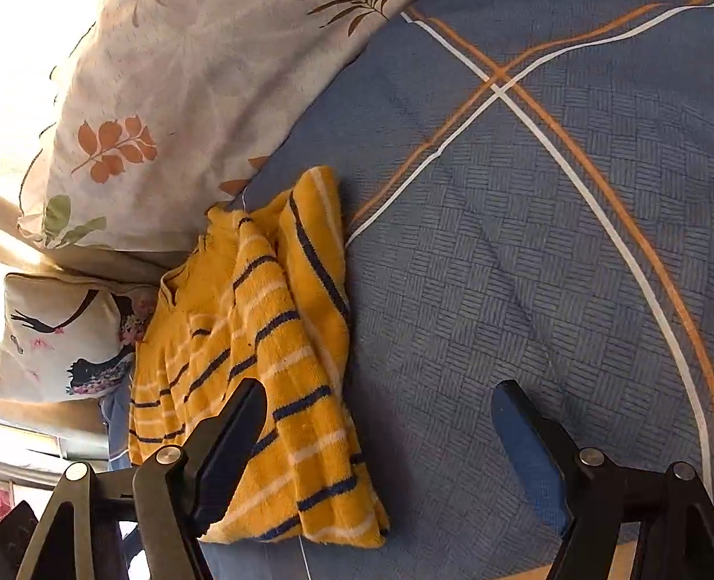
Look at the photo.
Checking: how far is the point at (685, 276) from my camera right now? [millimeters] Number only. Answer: 81
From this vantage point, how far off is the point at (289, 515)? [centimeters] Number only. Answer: 14.6
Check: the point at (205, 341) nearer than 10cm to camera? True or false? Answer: False
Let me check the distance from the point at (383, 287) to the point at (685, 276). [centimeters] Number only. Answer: 13.4
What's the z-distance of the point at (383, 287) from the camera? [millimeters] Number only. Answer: 174
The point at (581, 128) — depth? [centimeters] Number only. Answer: 11.4
